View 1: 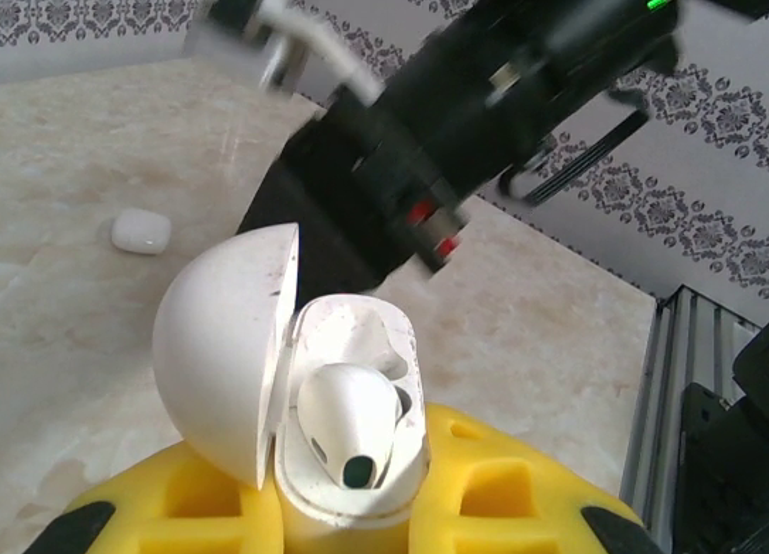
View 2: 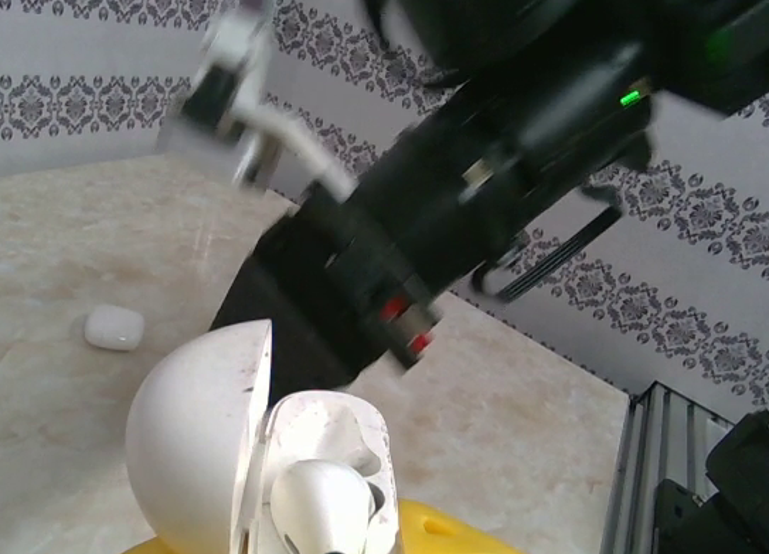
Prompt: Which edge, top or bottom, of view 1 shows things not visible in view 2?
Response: bottom

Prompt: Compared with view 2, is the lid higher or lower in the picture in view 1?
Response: higher

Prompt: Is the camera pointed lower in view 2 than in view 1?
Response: no

